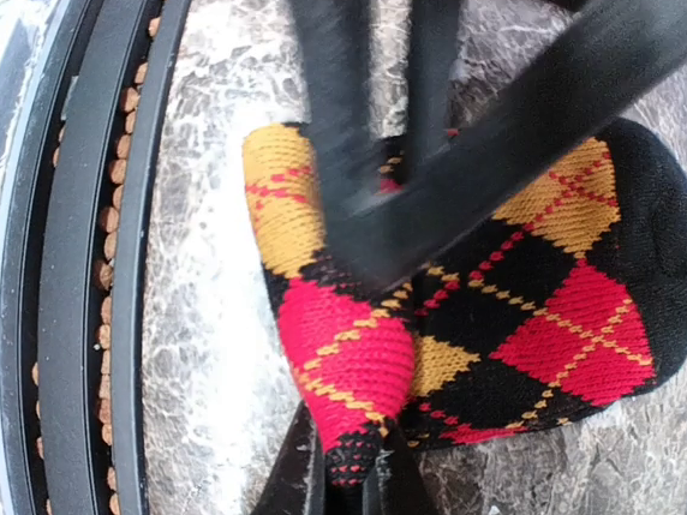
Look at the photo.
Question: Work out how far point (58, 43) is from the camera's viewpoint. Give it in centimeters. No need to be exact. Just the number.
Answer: 12

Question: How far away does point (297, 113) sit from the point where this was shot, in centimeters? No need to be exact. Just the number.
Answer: 11

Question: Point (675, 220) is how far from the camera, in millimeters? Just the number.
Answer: 96

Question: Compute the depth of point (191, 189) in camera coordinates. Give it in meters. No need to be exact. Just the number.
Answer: 0.11

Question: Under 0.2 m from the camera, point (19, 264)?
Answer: Yes.

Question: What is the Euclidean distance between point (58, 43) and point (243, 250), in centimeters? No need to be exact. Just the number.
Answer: 12

